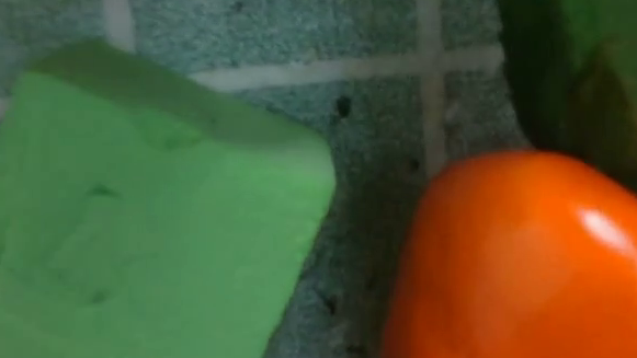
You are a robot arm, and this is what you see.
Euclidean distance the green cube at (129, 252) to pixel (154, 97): 1.7 cm.
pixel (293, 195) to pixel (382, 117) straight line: 3.5 cm.
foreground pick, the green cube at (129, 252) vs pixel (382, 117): The green cube at (129, 252).
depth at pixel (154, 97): 10.4 cm.
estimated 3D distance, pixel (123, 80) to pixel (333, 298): 4.6 cm.
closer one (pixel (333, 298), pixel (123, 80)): Pixel (123, 80).
